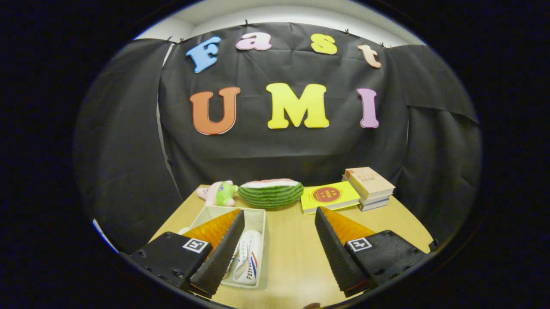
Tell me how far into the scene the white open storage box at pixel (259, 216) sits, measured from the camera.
33.9 centimeters.

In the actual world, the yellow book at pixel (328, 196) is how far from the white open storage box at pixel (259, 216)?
37.0 centimeters.

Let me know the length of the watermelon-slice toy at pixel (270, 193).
27.6 centimeters.

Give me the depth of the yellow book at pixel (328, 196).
58.0 centimeters.

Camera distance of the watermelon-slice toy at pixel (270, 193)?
52.3 centimeters.

